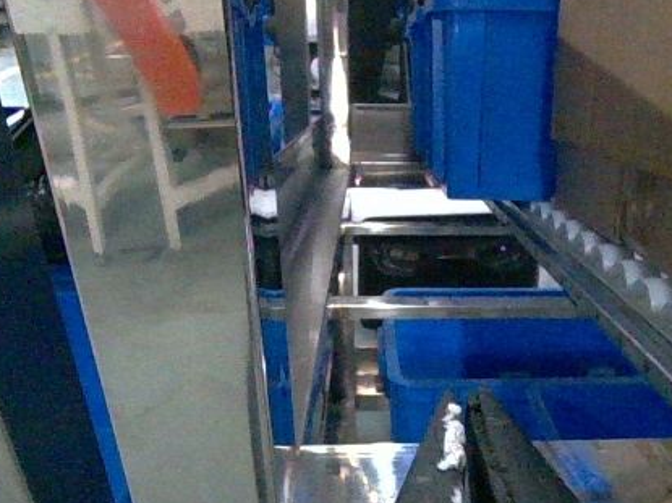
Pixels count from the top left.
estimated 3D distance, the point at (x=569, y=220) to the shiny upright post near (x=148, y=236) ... 44.2cm.
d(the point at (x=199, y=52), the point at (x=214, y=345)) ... 6.8cm.
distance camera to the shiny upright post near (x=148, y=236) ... 15.4cm.
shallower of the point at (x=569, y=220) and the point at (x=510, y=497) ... The point at (x=510, y=497).
